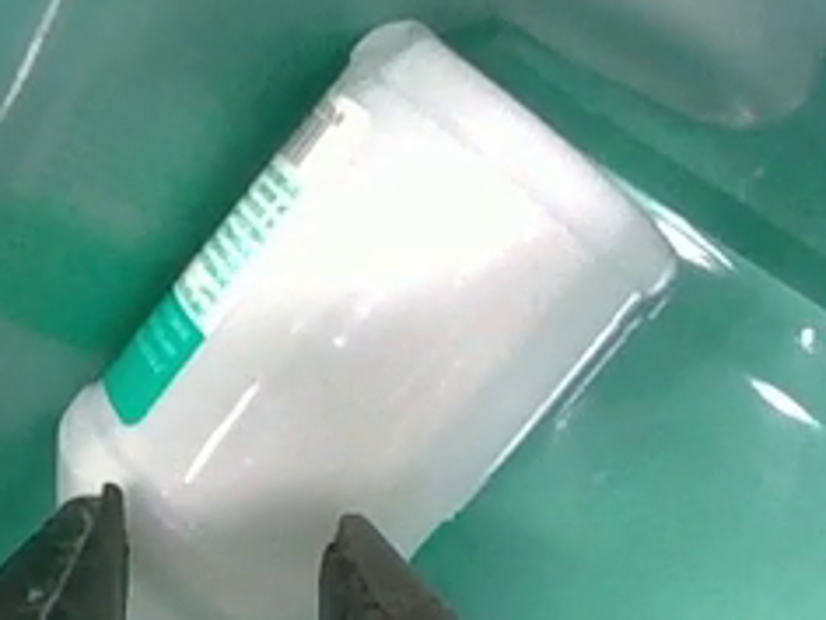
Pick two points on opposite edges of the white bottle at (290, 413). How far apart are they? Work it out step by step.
True size ≈ 3.9 cm
Edges: (164, 299), (424, 533)
Size in pixels = sqrt((424 - 164)^2 + (533 - 299)^2) = 350 px
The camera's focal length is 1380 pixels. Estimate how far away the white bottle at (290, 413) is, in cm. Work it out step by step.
Distance from the camera = focal length * true size / size in pixels = 1380 * 3.9 / 350 = 15.4 cm
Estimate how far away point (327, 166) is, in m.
0.15
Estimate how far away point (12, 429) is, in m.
0.16
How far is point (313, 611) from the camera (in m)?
0.15
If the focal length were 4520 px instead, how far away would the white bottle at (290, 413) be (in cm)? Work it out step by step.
Distance from the camera = focal length * true size / size in pixels = 4520 * 3.9 / 350 = 50.4 cm
